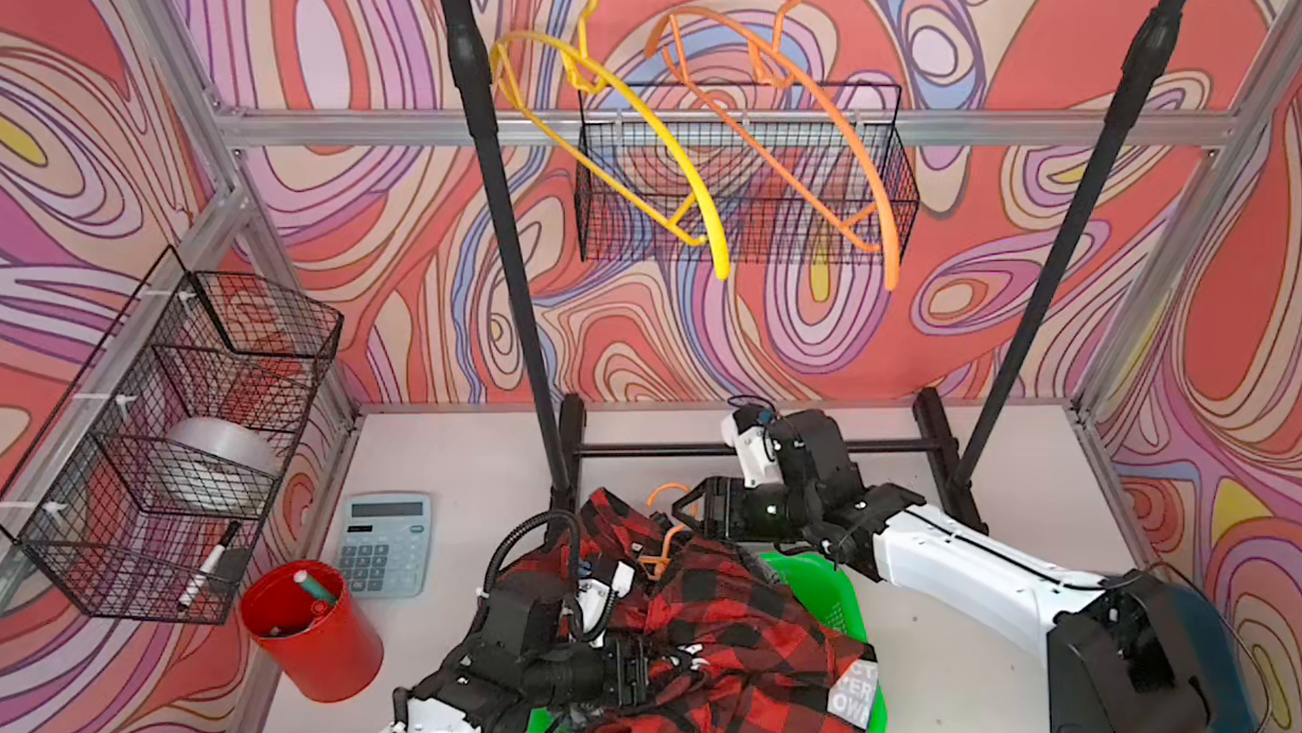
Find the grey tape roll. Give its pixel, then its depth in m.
(228, 466), 0.714 m
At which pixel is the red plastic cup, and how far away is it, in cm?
(300, 611), 84.6 cm
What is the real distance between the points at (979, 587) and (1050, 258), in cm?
42.4
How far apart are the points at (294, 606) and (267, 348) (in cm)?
36.3
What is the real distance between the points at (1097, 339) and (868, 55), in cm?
58.7
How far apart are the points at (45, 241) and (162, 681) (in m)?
0.452
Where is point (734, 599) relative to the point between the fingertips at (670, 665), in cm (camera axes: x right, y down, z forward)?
6.8, -6.9, 0.5
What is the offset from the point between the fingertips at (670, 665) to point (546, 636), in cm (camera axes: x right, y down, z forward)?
-10.7, -5.7, -13.5
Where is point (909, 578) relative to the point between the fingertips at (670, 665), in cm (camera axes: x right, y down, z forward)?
20.0, -11.4, -17.9
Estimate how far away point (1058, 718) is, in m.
0.529
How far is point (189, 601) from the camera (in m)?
0.709
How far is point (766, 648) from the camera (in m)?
0.781
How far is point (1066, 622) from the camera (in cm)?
51.4
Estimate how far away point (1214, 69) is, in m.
0.881
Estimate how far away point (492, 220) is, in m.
0.753
